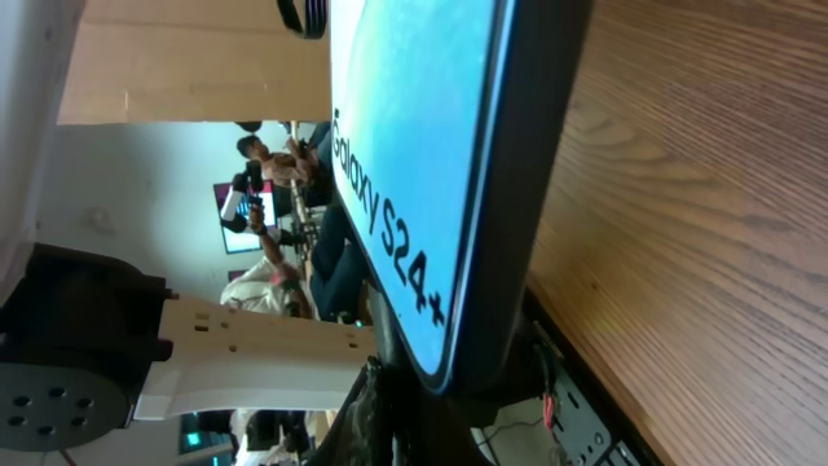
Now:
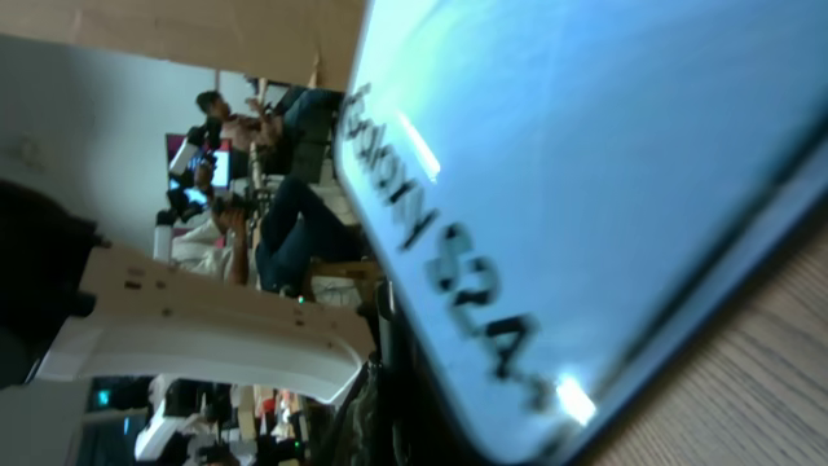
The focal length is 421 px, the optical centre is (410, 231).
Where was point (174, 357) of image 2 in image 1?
[244, 389]
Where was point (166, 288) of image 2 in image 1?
[229, 327]
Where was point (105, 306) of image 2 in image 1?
[181, 349]
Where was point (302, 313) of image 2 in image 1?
[354, 336]
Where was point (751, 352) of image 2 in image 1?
[813, 321]
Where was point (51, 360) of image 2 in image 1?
[143, 403]
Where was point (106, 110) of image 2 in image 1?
[160, 173]
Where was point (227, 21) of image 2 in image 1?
[252, 76]
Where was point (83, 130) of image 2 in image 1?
[143, 194]
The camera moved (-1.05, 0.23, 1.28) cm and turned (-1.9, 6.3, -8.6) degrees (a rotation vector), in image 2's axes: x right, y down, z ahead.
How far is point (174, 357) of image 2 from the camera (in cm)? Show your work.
Same point in image 1: (244, 389)
Lens distortion: small
Corrected for the turn = (244, 389) rotated by (1.9, -6.3, 8.6) degrees = (168, 350)
Shift in y = 350 - 357 = -7 px, too small to triangulate
Depth by eye ≈ 24.2 cm
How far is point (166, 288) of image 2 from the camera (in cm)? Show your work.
Same point in image 1: (229, 327)
Lens distortion: small
Corrected for the turn = (229, 327) rotated by (1.9, -6.3, 8.6) degrees = (160, 284)
Shift in x = 160 - 166 = -6 px, too small to triangulate
Depth by eye ≈ 24.6 cm
